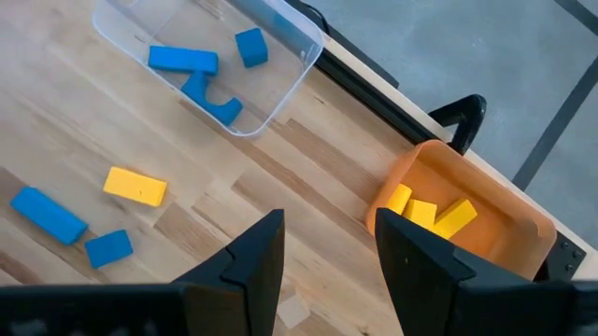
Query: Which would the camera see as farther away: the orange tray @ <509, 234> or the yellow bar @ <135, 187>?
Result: The orange tray.
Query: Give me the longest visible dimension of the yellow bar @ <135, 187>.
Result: Around 0.064 meters.
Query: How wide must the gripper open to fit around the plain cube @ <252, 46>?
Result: Around 0.032 meters.
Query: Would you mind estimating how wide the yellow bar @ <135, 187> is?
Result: Around 0.029 meters.
